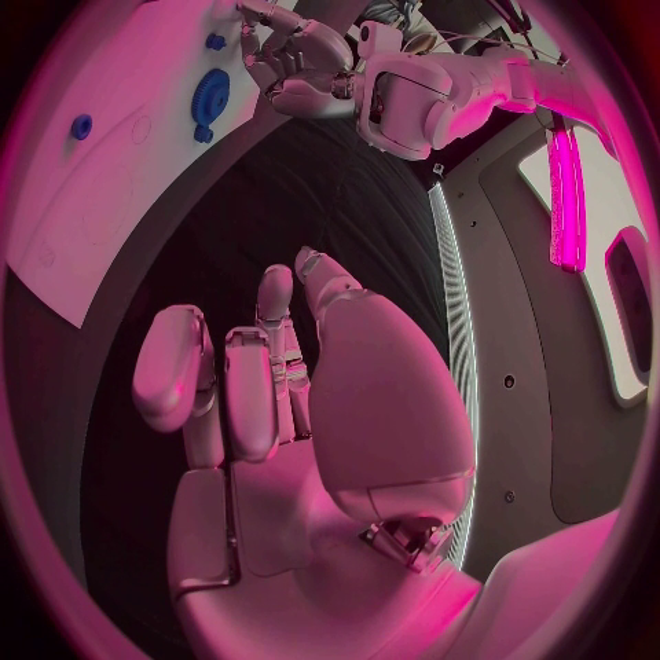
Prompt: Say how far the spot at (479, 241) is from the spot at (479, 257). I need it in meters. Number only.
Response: 0.19

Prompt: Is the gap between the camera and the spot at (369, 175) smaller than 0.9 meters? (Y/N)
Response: N

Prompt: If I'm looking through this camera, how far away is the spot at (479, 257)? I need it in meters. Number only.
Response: 1.36

